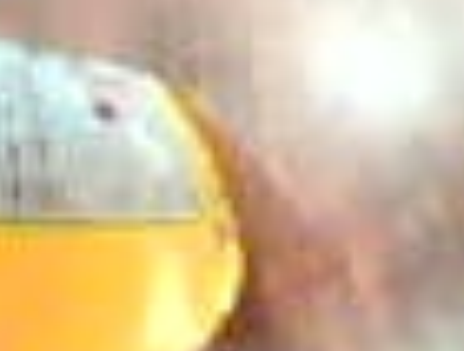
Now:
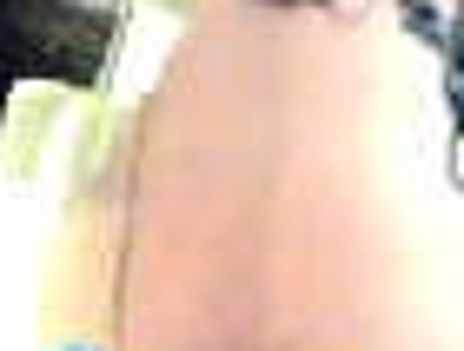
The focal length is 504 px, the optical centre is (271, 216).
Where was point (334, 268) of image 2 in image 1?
out of view
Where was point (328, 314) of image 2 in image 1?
out of view
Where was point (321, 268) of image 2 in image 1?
out of view
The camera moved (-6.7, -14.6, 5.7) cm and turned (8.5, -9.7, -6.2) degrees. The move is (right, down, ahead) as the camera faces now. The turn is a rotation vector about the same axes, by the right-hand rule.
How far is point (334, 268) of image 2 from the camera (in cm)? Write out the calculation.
Same point in image 1: out of view, so can't triangulate
Depth by eye ≈ 22.1 cm
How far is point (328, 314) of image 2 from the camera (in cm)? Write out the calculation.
Same point in image 1: out of view, so can't triangulate
Depth by eye ≈ 21.7 cm
